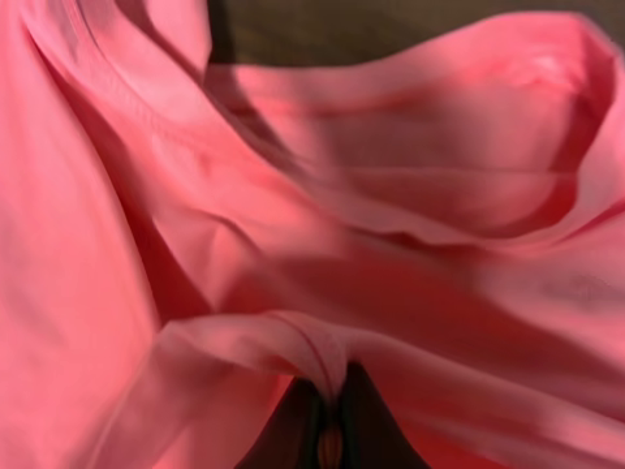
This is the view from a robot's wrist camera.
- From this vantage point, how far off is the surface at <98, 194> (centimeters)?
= 13.0
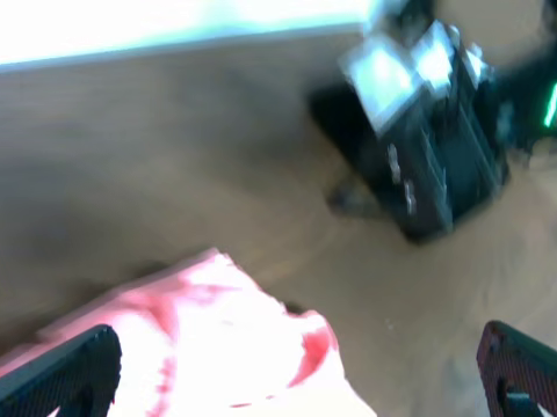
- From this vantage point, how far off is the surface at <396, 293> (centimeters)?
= 45.8
